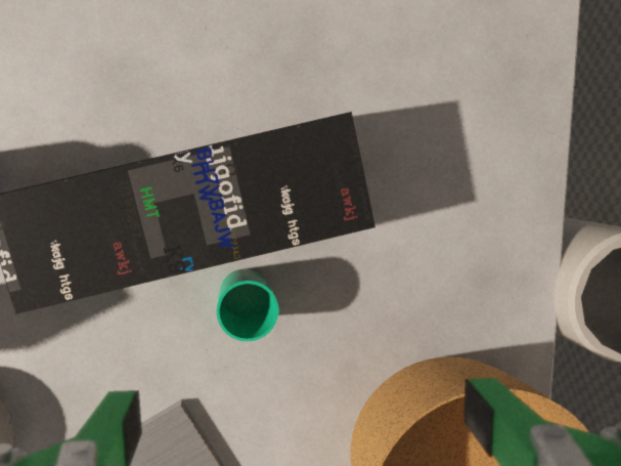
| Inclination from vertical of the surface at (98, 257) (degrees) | 90 deg |
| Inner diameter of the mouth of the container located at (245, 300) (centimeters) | 3 cm |
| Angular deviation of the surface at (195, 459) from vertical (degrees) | 90 deg |
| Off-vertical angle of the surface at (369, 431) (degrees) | 4 deg |
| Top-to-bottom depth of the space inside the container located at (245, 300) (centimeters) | 4 cm |
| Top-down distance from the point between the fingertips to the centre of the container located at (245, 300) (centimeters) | 3 cm |
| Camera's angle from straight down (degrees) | 11 deg |
